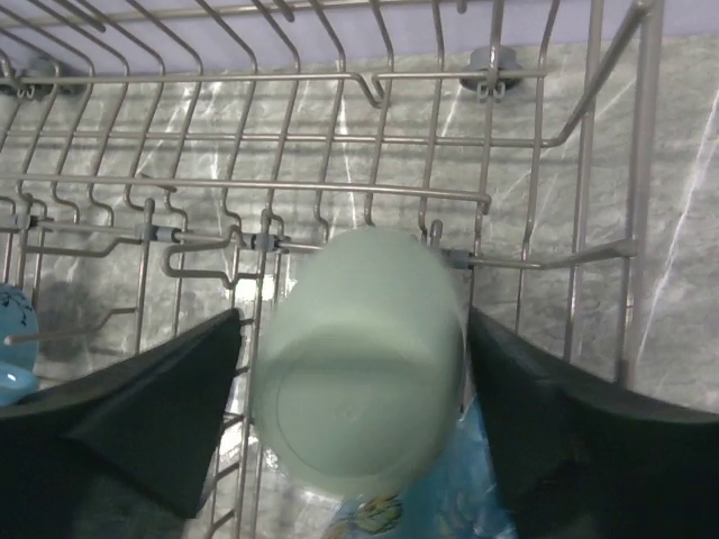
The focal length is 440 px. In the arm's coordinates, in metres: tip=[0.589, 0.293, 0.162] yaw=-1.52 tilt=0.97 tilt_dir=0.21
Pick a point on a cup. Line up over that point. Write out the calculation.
Cup: at (357, 373)
Going straight down, the gripper lands at: (352, 321)
Offset right in the image ≈ 0.008 m
Offset up in the image ≈ -0.012 m
Image right, in the arm's axes = (cos(yaw), sin(yaw)) = (cos(-1.52), sin(-1.52)) = (0.051, -0.999)
Image up, in the arm's axes = (-sin(yaw), cos(yaw)) = (0.999, 0.051)
Move = offset right * image right + offset up * image up = 0.008 * (0.051, -0.999) + (-0.012) * (0.999, 0.051) = (-0.012, -0.009) m
New position = tip + move = (0.589, 0.293) + (-0.012, -0.009) = (0.577, 0.284) m
Distance to move = sqrt((-0.012)^2 + (-0.009)^2) = 0.015 m
Lined up before moving (within 0.02 m)? 0.015 < 0.02, so yes
